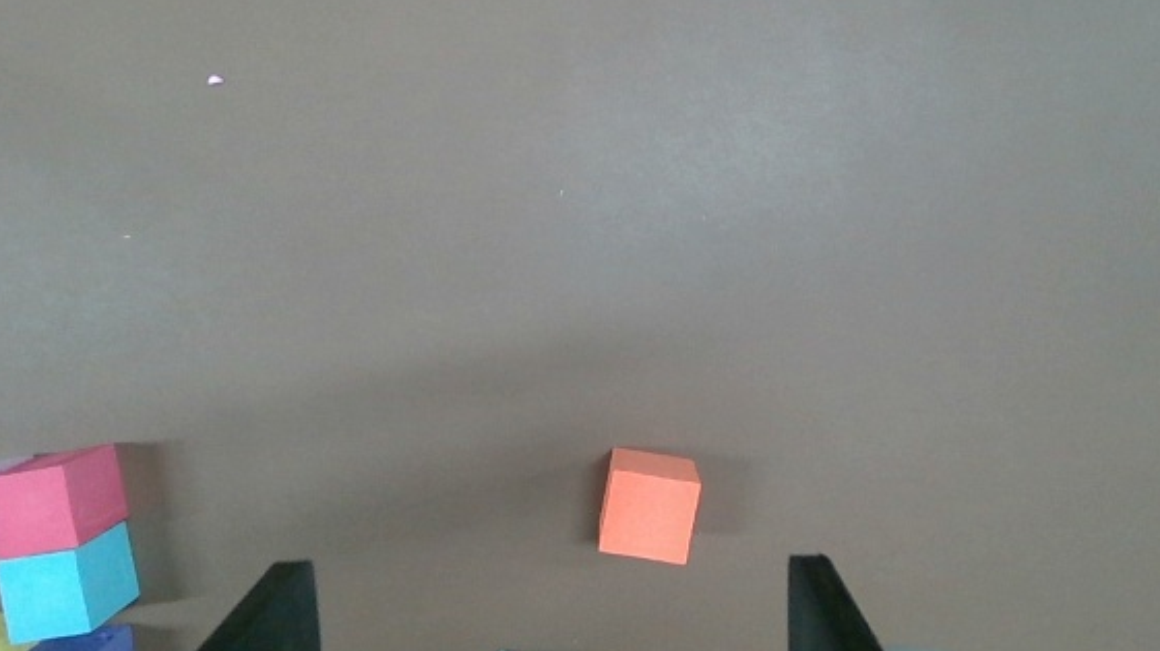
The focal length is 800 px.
(1) Teleop here, how wide is the orange block at x=648, y=521 so I can set the jaws?
Solution: 6.4 cm
(2) Quick one: depth of the cube at x=54, y=501?
Solution: 55.0 cm
